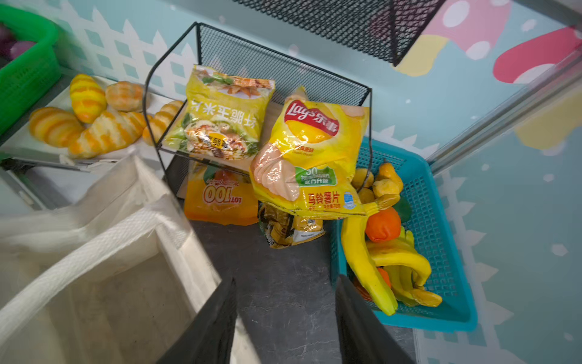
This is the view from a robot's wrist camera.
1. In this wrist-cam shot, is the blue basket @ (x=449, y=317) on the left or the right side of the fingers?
Right.
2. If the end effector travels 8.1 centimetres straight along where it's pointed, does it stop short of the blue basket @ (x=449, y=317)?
Yes.
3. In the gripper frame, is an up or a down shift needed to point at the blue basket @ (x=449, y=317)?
Down.
